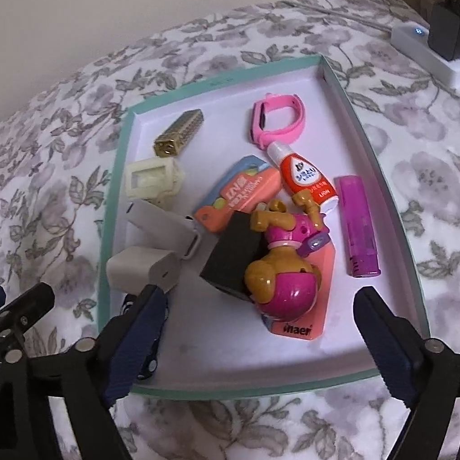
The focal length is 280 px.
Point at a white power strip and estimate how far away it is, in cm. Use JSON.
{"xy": [431, 56], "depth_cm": 24.5}
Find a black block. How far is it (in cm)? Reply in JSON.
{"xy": [234, 259], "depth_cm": 16.6}
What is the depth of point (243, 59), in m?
0.33
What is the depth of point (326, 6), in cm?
37.5
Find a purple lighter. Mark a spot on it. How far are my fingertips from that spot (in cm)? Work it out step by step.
Where the fingertips would meet: pixel (259, 288), depth ≈ 12.9 cm
Purple lighter: pixel (361, 228), depth ≈ 18.9 cm
Forward = object depth − fingertip depth = 18.9 − 12.9 = 6.0 cm
Right of the fingertips ≈ 7.3 cm
Down from the fingertips ≈ -2.5 cm
Total distance = √(forward² + right² + down²) = √(6.0² + 7.3² + (-2.5)²) = 9.8 cm
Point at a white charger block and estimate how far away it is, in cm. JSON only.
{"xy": [144, 268], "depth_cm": 17.4}
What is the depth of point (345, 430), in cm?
13.7
